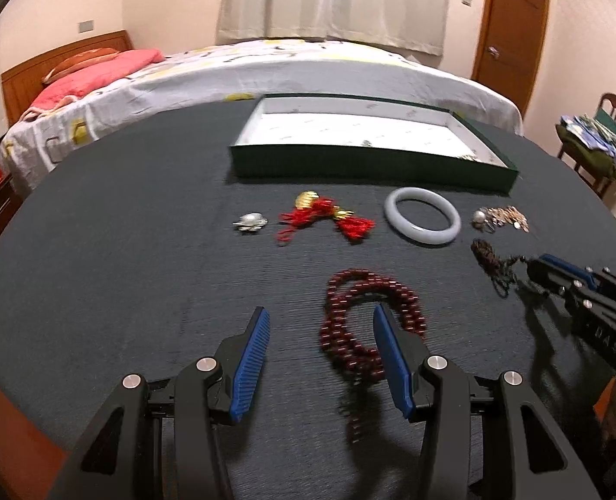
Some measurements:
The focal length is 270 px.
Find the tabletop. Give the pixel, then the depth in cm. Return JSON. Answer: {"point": [145, 260], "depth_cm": 18.1}
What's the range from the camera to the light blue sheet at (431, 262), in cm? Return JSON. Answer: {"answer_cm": null}
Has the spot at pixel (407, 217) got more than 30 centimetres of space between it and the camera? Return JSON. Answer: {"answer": false}
